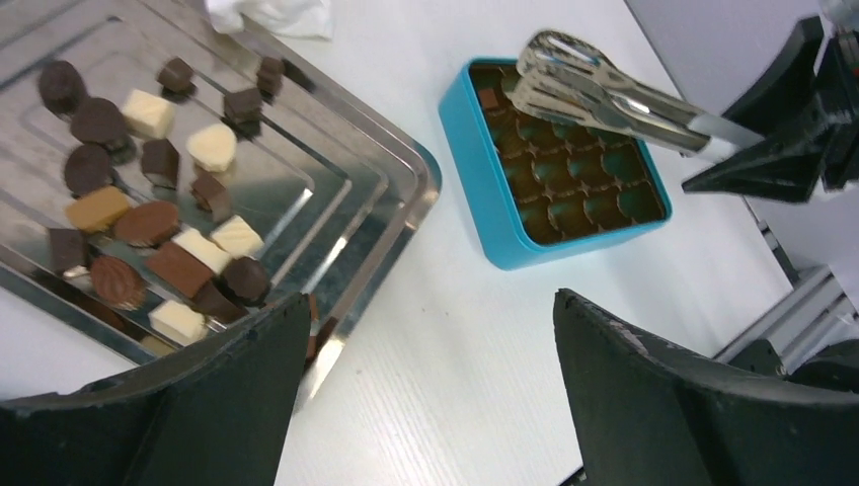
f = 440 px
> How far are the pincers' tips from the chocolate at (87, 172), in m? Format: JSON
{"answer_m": 0.263}
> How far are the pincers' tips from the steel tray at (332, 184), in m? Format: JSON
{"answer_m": 0.232}
